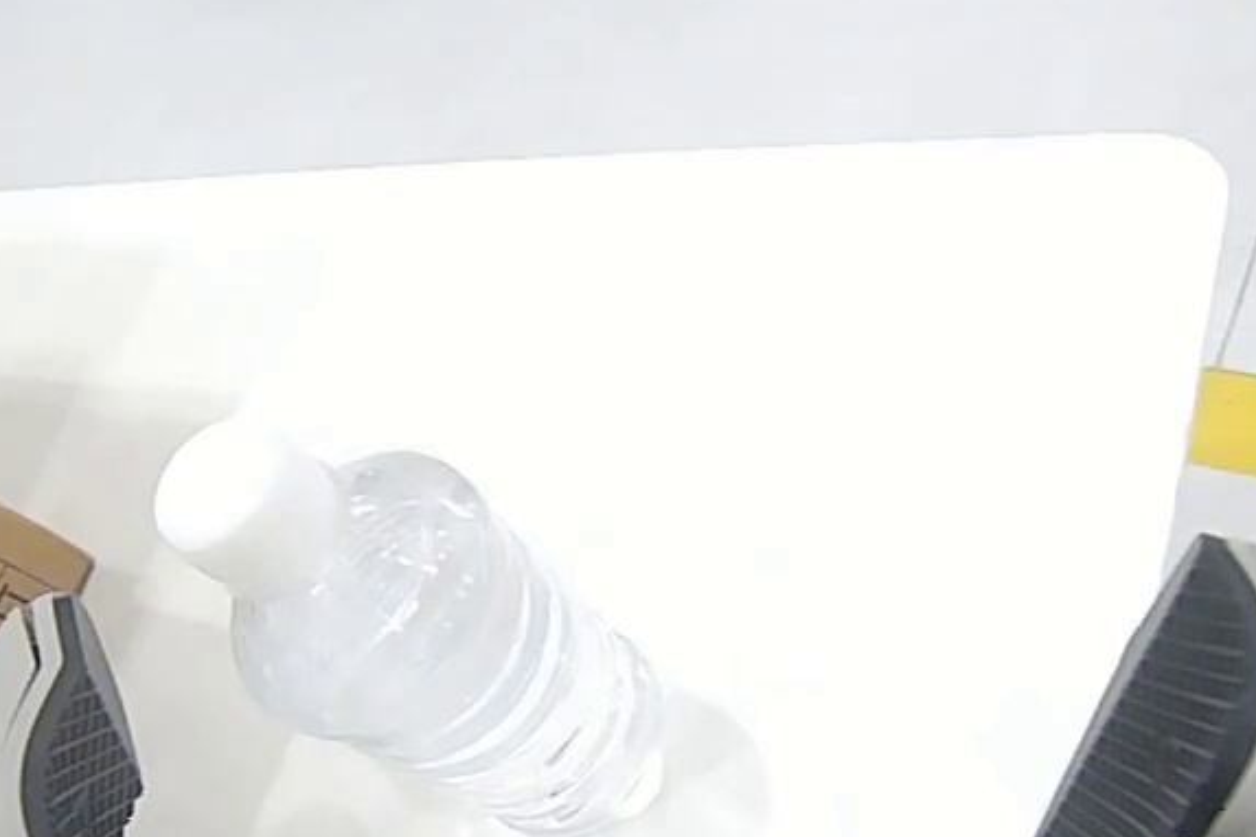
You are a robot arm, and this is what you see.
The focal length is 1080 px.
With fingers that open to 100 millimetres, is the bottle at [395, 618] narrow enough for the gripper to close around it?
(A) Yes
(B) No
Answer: (A)
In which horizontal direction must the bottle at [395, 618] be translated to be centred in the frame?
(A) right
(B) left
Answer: (A)
